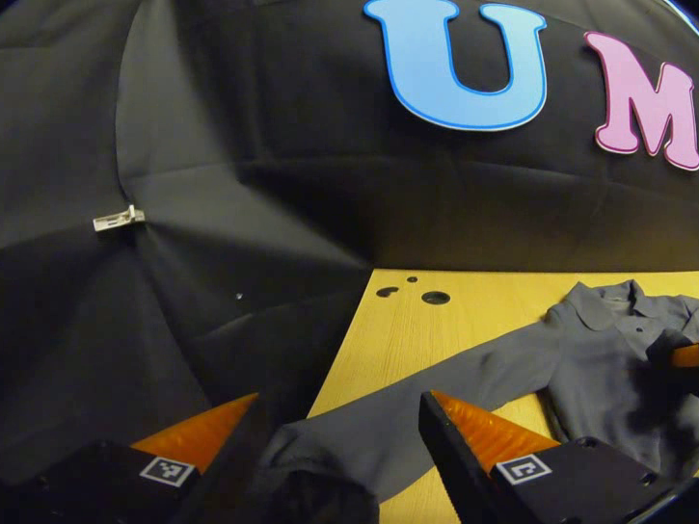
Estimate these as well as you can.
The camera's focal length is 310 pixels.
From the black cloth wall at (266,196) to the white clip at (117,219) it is 29.5 centimetres.
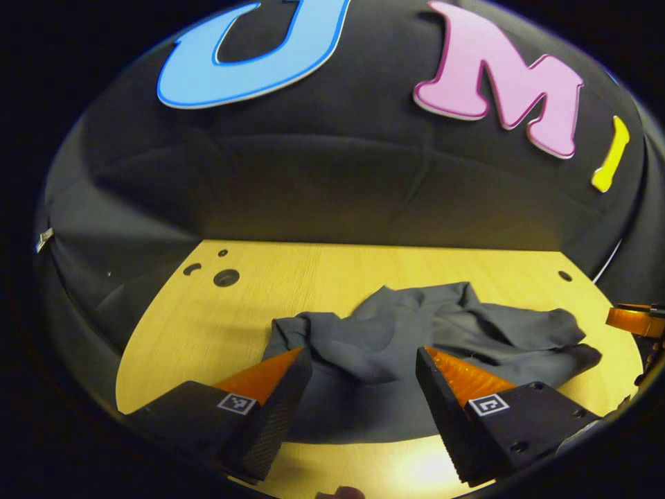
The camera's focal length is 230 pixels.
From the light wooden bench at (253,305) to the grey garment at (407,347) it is 25.1 centimetres.
